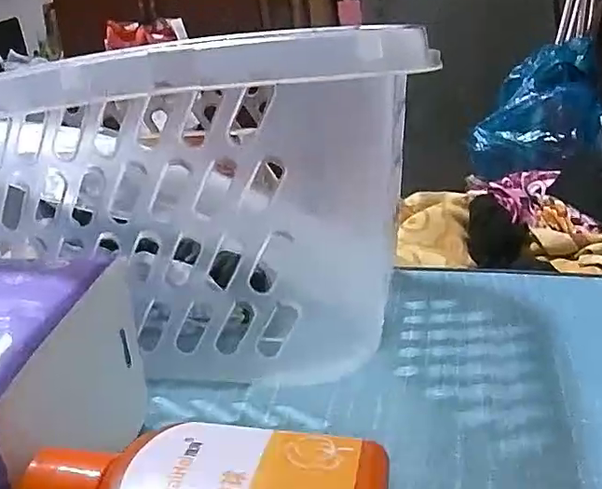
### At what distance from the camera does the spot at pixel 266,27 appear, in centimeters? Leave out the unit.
240.5

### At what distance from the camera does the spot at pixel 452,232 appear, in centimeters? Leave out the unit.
115.0

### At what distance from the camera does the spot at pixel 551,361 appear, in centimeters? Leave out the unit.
27.4

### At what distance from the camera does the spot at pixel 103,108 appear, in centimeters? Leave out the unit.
23.1

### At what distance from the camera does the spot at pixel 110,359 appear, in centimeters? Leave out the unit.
21.3

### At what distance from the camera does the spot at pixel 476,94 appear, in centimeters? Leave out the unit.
260.7

